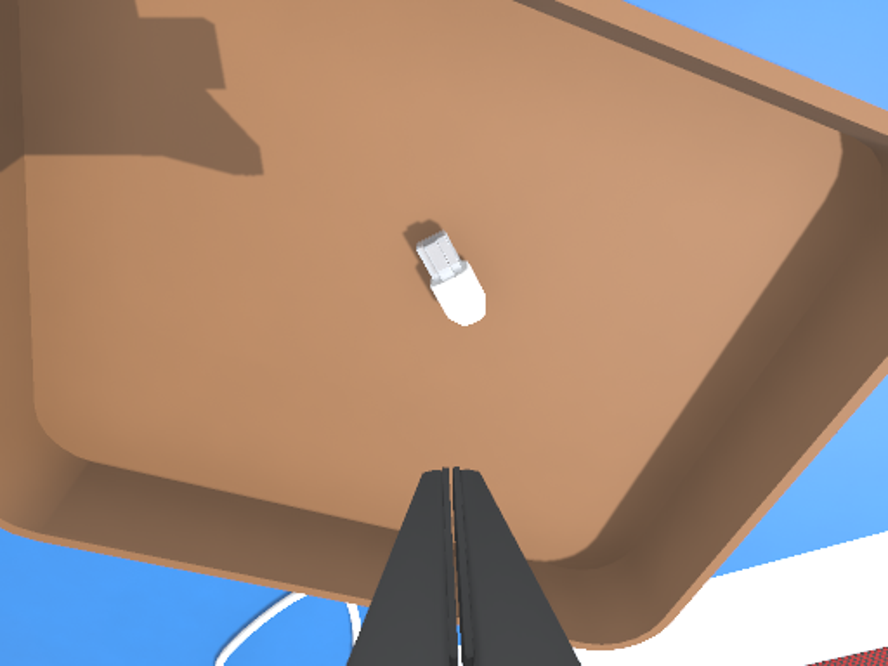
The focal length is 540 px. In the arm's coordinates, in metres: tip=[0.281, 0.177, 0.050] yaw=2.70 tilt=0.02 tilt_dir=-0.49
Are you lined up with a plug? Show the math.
Plug: at (451, 280)
Where the gripper would land: (445, 268)
Error right in the image ≈ 0.002 m
Error up in the image ≈ -0.005 m
Image right, in the arm's axes = (cos(yaw), sin(yaw)) = (cos(2.70), sin(2.70)) = (-0.904, 0.427)
Image up, in the arm's axes = (-sin(yaw), cos(yaw)) = (-0.427, -0.904)
Move = error right × image right + error up × image up = 0.002 × (-0.904, 0.427) + (-0.005) × (-0.427, -0.904) = (0.000, 0.005) m
Target = tip + move = (0.281, 0.177) + (0.000, 0.005) = (0.281, 0.182) m
Distance to move = √(0.000² + 0.005²) = 0.005 m
Lined up (within 0.02 m)? 0.005 < 0.02, so yes
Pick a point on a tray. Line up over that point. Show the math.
Tray: at (313, 335)
Where the gripper would land: (445, 268)
Error right in the image ≈ -0.054 m
Error up in the image ≈ -0.035 m
Image right, in the arm's axes = (cos(yaw), sin(yaw)) = (cos(2.70), sin(2.70)) = (-0.904, 0.427)
Image up, in the arm's axes = (-sin(yaw), cos(yaw)) = (-0.427, -0.904)
Move = error right × image right + error up × image up = -0.054 × (-0.904, 0.427) + (-0.035) × (-0.427, -0.904) = (0.064, 0.009) m
Target = tip + move = (0.281, 0.177) + (0.064, 0.009) = (0.345, 0.186) m
Distance to move = √(0.064² + 0.009²) = 0.065 m
Lined up to begin with (within 0.02 m)? 0.065 ≥ 0.02, so no
